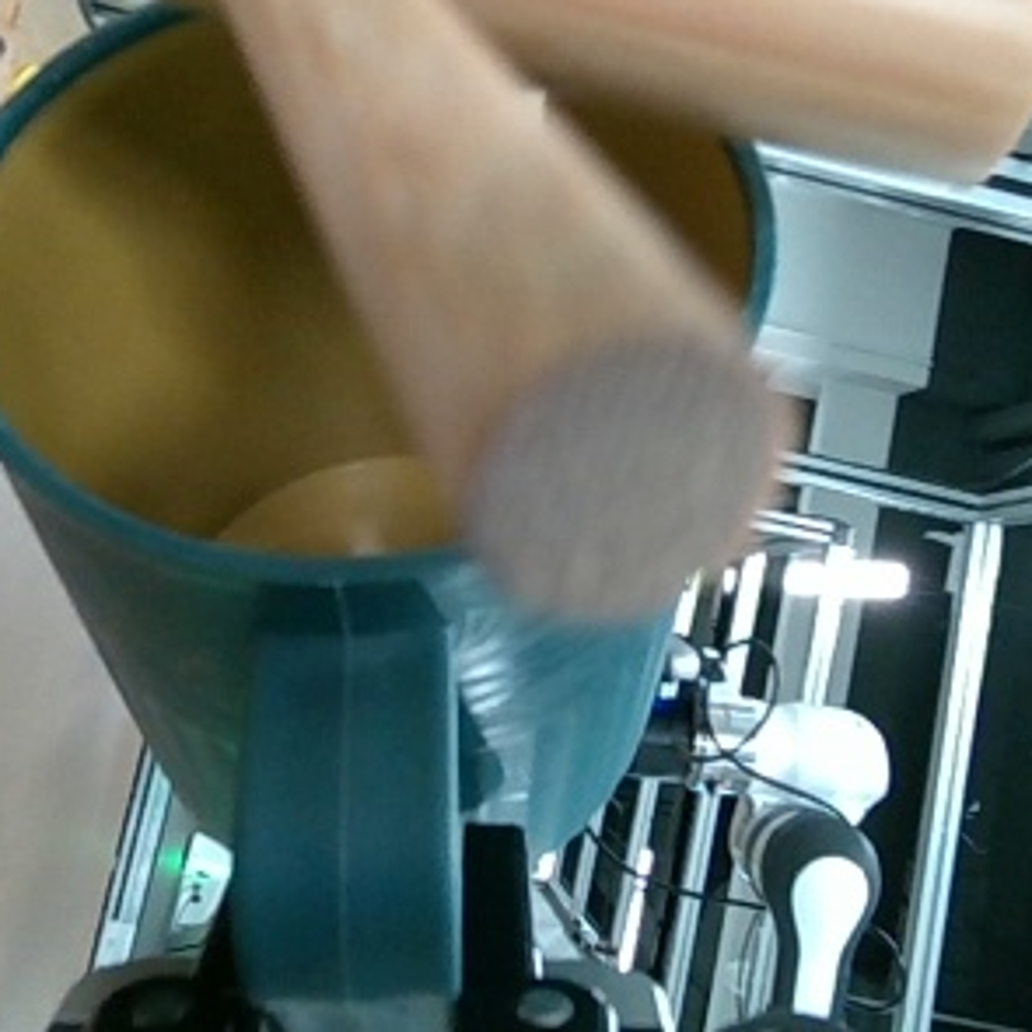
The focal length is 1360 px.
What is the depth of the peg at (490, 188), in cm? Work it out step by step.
True size ≈ 1.6 cm
Edges: (331, 266), (586, 142)
Apparent size = √((586 - 331)² + (266 - 142)²) = 284 px
Depth = focal length × true size / apparent size = 1360 × 1.6 / 284 = 7.7 cm
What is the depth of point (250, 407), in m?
0.17
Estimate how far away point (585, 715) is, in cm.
13.5
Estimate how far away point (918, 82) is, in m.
0.10
